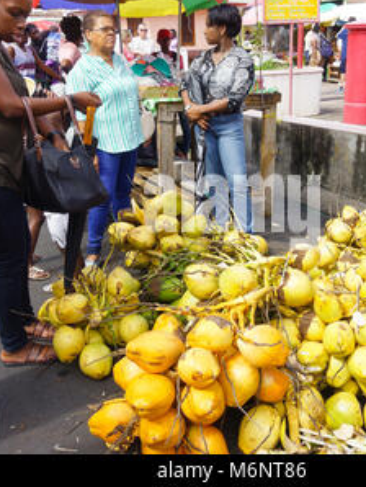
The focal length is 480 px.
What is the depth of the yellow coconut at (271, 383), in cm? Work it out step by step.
Edge pixels: (273, 367), (273, 403)
Actual span ≈ 15.8 cm
Span in the image = 403 - 367 = 36 px
Depth = focal length · actual span / span in the image = 480 · 15.8 / 36 = 210.7 cm
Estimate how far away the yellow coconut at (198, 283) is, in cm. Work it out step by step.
Edge pixels: (201, 262), (201, 300)
Actual span ≈ 19.1 cm
Span in the image = 300 - 262 = 38 px
Depth = focal length · actual span / span in the image = 480 · 19.1 / 38 = 241.3 cm
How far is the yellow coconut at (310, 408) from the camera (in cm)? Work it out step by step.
Edge pixels: (309, 386), (313, 429)
Actual span ≈ 19.1 cm
Span in the image = √((313 - 309)² + (429 - 386)²) = 43 px
Depth = focal length · actual span / span in the image = 480 · 19.1 / 43 = 213.2 cm
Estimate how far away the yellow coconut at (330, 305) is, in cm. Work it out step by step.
Edge pixels: (327, 291), (327, 323)
Actual span ≈ 15.3 cm
Span in the image = 323 - 291 = 32 px
Depth = focal length · actual span / span in the image = 480 · 15.3 / 32 = 229.5 cm
